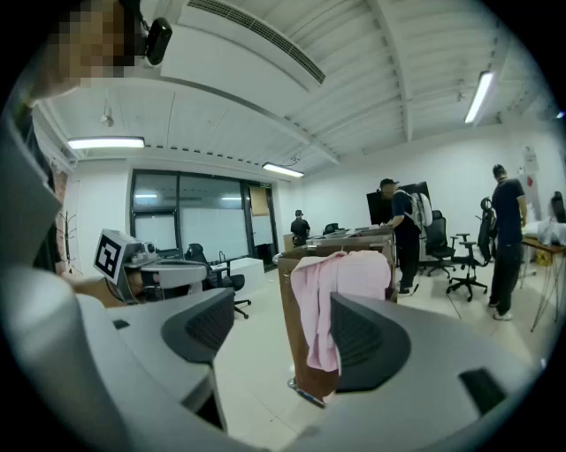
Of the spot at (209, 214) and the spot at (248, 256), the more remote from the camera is the spot at (248, 256).
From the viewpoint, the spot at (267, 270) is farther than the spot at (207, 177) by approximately 0.84 m.
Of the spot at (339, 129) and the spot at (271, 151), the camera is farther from the spot at (271, 151).
